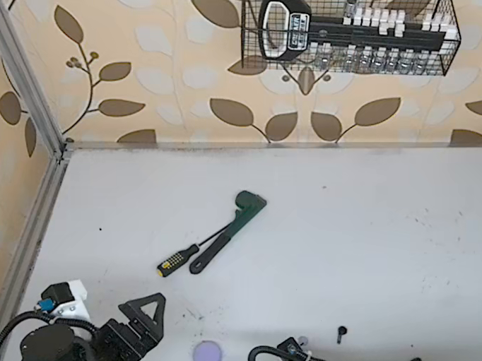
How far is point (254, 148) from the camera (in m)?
1.236
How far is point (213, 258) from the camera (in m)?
1.034
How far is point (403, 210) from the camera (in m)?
1.104
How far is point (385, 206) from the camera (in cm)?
111.4
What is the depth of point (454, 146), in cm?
125.7
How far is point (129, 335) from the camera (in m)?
0.662
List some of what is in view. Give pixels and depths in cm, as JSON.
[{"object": "green pipe wrench", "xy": [250, 205], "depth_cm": 109.7}, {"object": "black yellow screwdriver", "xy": [177, 258], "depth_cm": 100.8}]
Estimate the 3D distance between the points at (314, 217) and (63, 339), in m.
0.634
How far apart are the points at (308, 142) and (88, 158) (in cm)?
52.0
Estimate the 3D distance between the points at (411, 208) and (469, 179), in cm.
18.7
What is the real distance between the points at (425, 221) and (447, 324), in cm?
23.0
